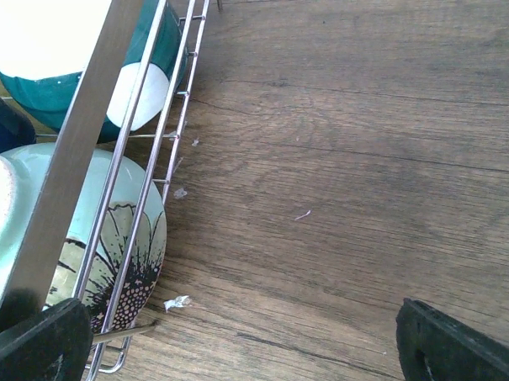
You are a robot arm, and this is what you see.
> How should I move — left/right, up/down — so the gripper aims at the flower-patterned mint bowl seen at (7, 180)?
I'd say 3.7 inches left and 1.0 inches up.
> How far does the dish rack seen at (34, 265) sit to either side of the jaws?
Around 2.2 inches left.
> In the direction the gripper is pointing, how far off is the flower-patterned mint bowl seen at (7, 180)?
1.9 inches along the approach axis.
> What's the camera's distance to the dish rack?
The depth is 3.5 inches.
